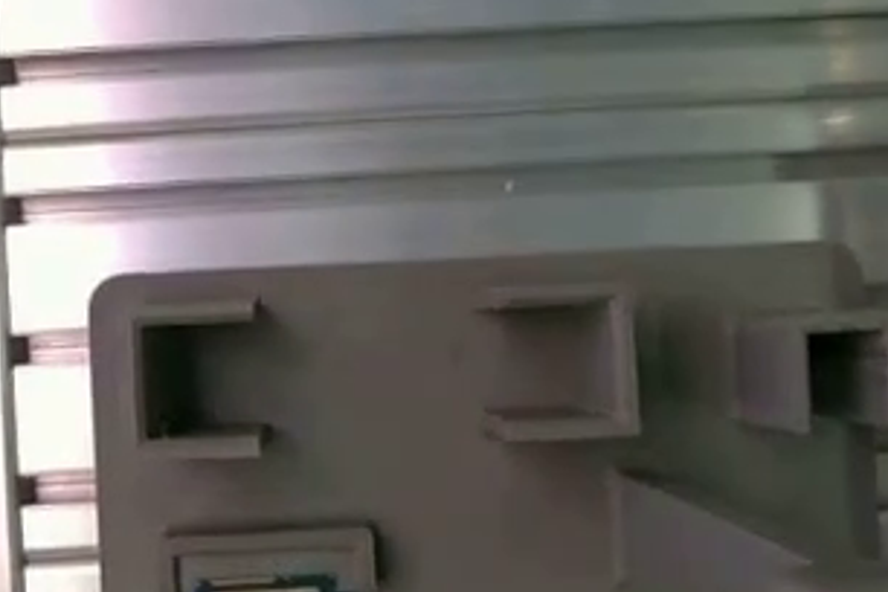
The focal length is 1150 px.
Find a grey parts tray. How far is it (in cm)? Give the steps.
Location: (561, 477)
Edges: (101, 576), (872, 543)
Size in pixels = √((872 - 101)² + (576 - 543)²) = 772 px
Real size ≈ 21.7 cm
Depth = focal length · real size / size in pixels = 1150 · 21.7 / 772 = 32.3 cm
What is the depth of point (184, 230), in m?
0.329
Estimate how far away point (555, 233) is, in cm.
32.9
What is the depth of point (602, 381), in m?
0.295
